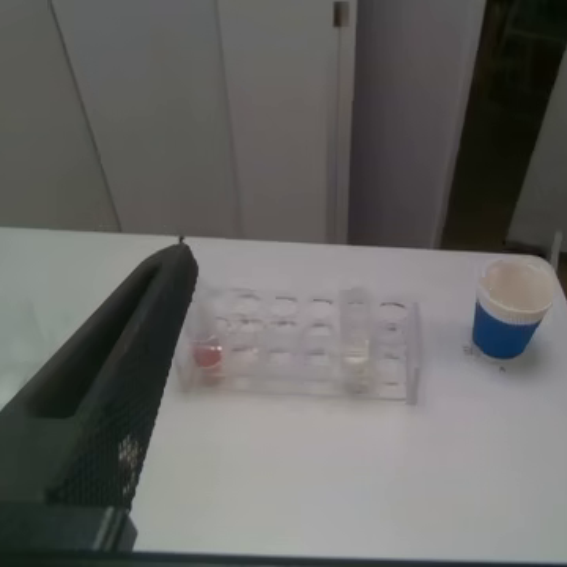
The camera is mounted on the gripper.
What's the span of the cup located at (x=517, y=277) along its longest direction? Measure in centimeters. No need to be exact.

That's around 11 cm.

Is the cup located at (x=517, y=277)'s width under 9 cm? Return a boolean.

true

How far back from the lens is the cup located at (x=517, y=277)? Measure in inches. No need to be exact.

About 21 in.

